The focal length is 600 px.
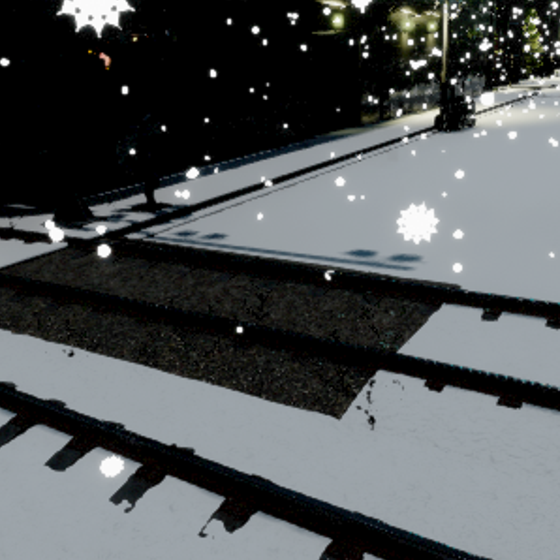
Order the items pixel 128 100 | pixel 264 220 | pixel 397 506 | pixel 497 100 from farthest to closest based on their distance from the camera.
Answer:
pixel 497 100 → pixel 128 100 → pixel 264 220 → pixel 397 506

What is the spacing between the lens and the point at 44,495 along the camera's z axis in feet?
15.2

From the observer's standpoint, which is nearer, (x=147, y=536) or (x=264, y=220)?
(x=147, y=536)

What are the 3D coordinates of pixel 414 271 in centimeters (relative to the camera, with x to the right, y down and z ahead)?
(213, -13, 972)

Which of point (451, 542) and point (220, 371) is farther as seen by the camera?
point (220, 371)

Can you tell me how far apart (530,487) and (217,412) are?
2.72 m

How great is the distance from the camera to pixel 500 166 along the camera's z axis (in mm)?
18517

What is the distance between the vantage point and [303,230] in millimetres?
12592

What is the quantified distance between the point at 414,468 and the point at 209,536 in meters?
1.71

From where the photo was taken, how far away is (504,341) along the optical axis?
6.94m

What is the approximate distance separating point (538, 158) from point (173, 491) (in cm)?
1821

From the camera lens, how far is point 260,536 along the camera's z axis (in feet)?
13.4

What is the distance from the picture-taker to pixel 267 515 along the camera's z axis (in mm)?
4324

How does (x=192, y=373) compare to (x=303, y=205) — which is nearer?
(x=192, y=373)

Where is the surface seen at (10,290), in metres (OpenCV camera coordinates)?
(-4.25, 0.16, 9.28)

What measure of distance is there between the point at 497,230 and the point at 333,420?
7.46 m

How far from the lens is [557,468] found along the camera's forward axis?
483 centimetres

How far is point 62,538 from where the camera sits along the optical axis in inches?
165

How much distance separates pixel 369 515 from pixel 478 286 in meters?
5.43

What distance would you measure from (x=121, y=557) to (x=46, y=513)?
822mm

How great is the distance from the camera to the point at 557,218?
485 inches

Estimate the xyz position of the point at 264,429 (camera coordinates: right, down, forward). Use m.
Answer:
(-0.15, 1.34, 5.39)

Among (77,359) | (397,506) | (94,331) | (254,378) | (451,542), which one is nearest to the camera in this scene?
(451,542)
